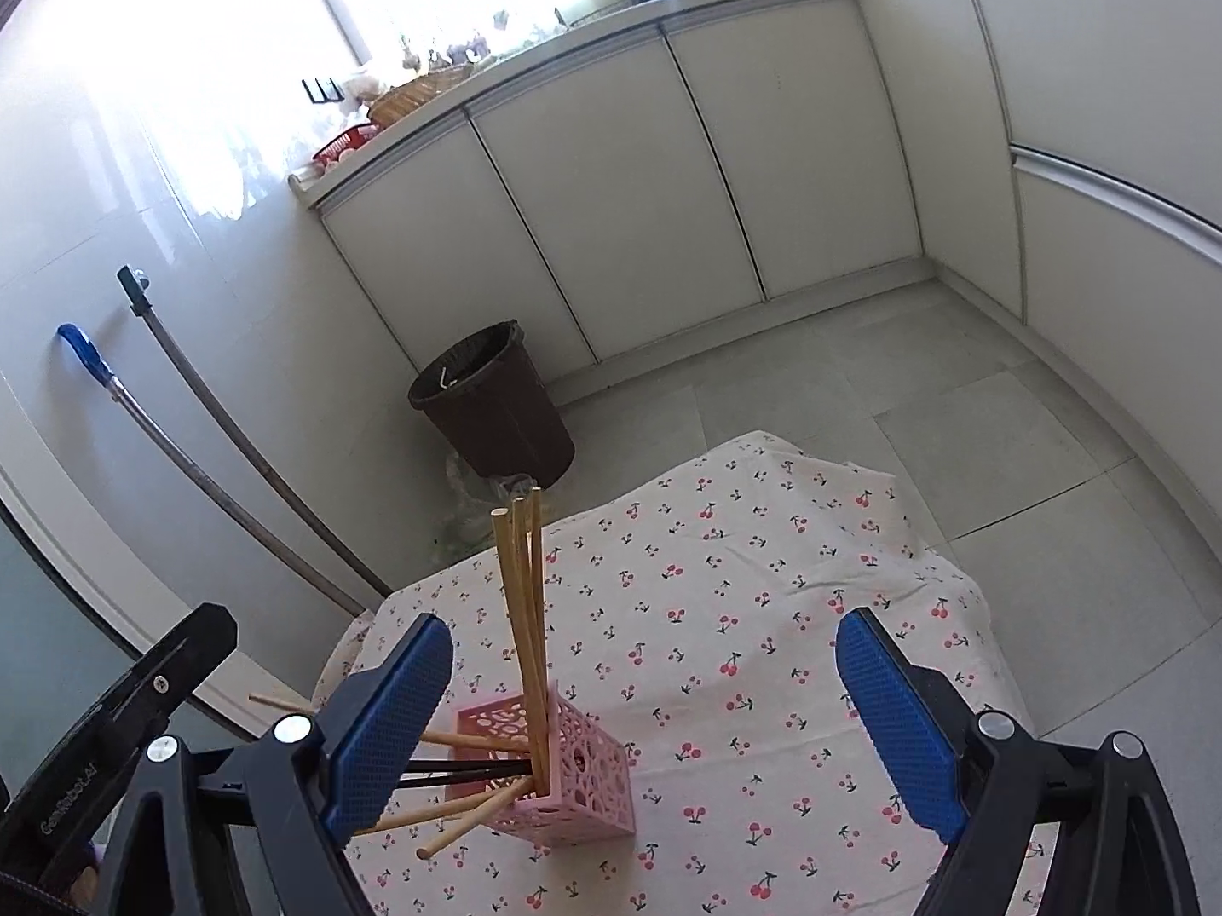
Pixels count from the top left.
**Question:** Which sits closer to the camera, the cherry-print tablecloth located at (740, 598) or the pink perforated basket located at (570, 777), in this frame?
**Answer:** pink perforated basket

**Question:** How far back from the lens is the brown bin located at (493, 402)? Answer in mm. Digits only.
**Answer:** 906

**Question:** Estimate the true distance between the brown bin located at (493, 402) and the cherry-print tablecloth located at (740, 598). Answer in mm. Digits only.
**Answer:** 668

